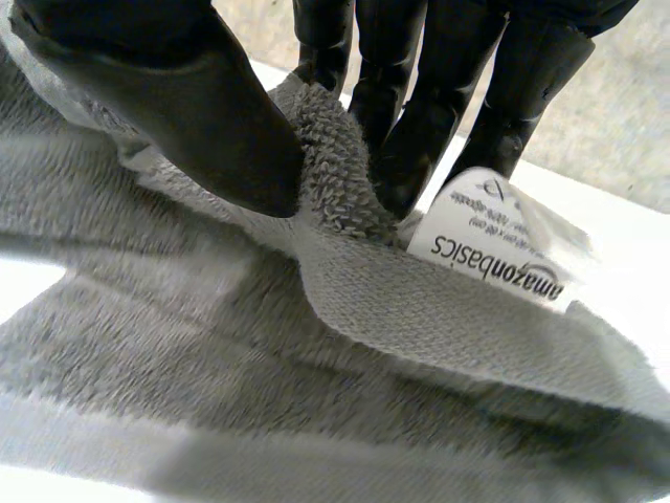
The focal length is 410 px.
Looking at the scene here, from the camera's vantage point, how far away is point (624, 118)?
0.53 meters

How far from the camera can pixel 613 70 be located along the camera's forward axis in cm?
52.0

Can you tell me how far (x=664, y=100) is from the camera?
50.9 centimetres

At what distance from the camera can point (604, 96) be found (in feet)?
1.75

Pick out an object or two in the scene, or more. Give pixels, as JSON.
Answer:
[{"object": "white label", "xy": [493, 245]}]

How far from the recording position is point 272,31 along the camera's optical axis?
0.70 metres

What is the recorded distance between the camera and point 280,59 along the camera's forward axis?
2.344ft

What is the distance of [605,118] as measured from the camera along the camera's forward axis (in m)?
0.54

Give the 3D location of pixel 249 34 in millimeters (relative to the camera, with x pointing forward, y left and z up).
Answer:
(723, 144, 377)

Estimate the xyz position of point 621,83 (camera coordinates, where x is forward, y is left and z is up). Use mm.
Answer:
(521, -370, 210)

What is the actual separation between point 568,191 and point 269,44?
1.750 feet

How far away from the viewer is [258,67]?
2.338 feet
